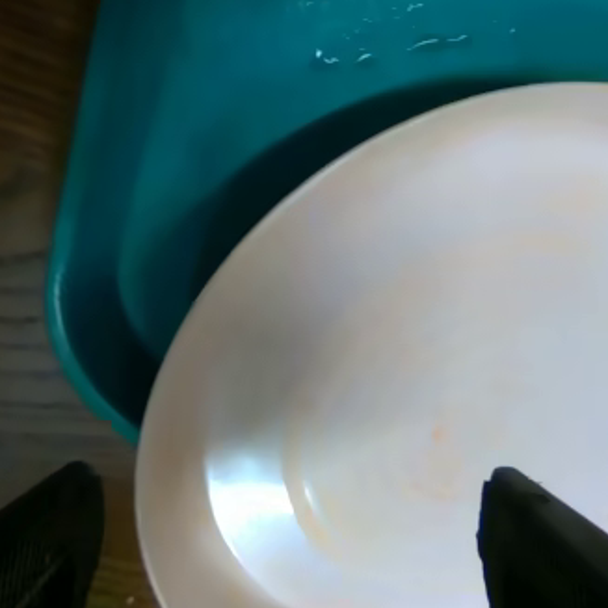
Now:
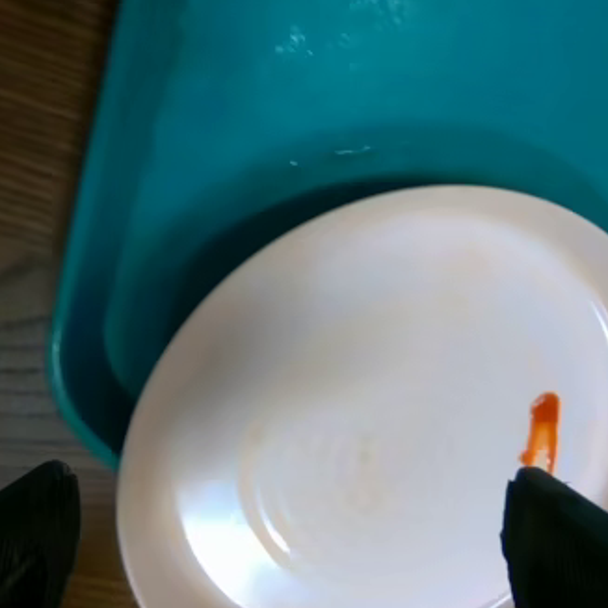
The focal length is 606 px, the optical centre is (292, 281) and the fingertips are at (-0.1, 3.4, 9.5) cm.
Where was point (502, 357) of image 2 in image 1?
out of view
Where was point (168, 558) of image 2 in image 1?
[194, 546]
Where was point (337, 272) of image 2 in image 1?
[409, 206]
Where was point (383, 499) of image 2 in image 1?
[452, 485]
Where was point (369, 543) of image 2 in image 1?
[431, 532]
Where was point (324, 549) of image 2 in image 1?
[376, 536]
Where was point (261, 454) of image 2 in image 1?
[309, 429]
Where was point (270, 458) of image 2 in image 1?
[320, 433]
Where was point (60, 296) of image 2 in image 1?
[59, 233]
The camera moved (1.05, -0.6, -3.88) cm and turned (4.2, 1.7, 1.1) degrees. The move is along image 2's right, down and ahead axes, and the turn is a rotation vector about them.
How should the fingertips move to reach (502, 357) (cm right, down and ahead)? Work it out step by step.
In image 1: out of view, so can't triangulate
Depth ≈ 19.7 cm
Right of the camera = (x − centre x) × depth / focal length = (502 − 292) × 19.7 / 606 = 6.8 cm
Down from the camera = (y − centre y) × depth / focal length = (357 − 281) × 19.7 / 606 = 2.5 cm
From the fingertips = (right, down, depth) − fingertips = (6.8, 2.5, 19.7) − (-0.1, 3.4, 9.5) = (6.9, -0.9, 10.2) cm
Would closing now pinch that exact spot? no
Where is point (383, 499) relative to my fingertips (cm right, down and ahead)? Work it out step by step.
In image 1: (452, 485)
Lens distortion: small
Corrected for the turn = (452, 485) rotated by (-4.2, -1.7, -1.1) degrees = (441, 531)
Disparity in x = 441 − 383 = 58 px
Pixels from centre = 441 − 292 = 149 px
Depth = (focal length × move right − pixels from centre × move ahead) / disparity = (606 × 1.05 − 149 × (-3.88)) / 58 = (636.3 − (-578.12)) / 58 = 1214.42 / 58 = 20.9 cm
Right of the camera = (x − centre x) × depth / focal length = (383 − 292) × 20.9 / 606 = 3.1 cm
Down from the camera = (y − centre y) × depth / focal length = (499 − 281) × 20.9 / 606 = 7.5 cm
From the fingertips = (right, down, depth) − fingertips = (3.1, 7.5, 20.9) − (-0.1, 3.4, 9.5) = (3.2, 4.1, 11.4) cm
Would closing now pinch that exact spot? no
